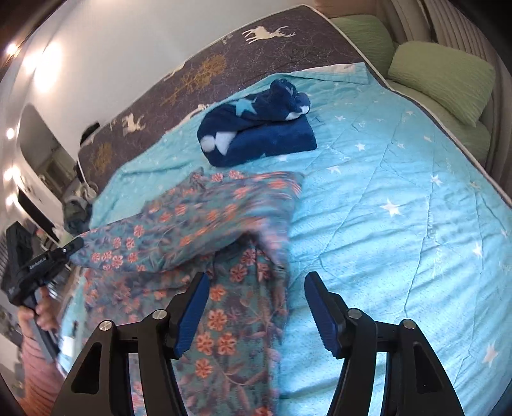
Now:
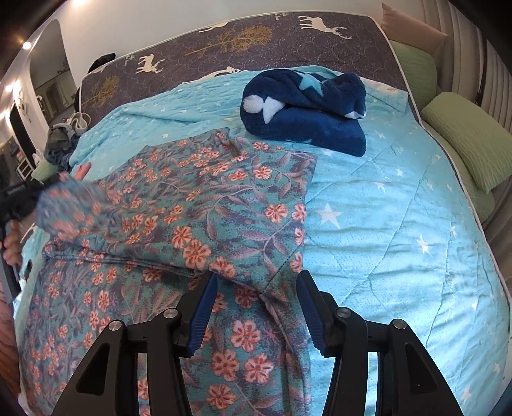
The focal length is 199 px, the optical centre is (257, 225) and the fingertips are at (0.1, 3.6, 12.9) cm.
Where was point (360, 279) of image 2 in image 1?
[309, 260]
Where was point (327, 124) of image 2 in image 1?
[273, 134]
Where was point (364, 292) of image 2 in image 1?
[314, 270]
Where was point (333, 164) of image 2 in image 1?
[287, 166]
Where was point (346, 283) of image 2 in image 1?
[295, 266]
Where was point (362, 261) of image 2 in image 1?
[310, 244]
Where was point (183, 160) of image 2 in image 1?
[174, 206]
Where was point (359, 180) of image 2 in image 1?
[312, 172]
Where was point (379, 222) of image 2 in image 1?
[332, 203]
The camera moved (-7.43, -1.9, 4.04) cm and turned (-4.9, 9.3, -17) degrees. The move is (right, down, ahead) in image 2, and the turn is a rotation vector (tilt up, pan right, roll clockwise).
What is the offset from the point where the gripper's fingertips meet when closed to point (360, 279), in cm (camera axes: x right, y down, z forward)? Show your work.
In image 1: (309, 260)
Lens distortion: too large to triangulate
Depth ≈ 14.3 cm
Right of the camera ≈ 8.4 cm
Down from the camera ≈ 4.4 cm
From the fingertips = (right, down, depth) − fingertips = (8.4, 4.4, 14.3) − (0.1, 3.6, 12.9) = (8.3, 0.8, 1.4) cm
Between the fingers? no
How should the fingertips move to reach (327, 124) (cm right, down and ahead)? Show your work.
In image 1: (273, 134)
Lens distortion: too large to triangulate
Depth ≈ 24.3 cm
Right of the camera ≈ 9.9 cm
Down from the camera ≈ -14.4 cm
From the fingertips = (right, down, depth) − fingertips = (9.9, -14.4, 24.3) − (0.1, 3.6, 12.9) = (9.8, -18.0, 11.4) cm
Between the fingers? no
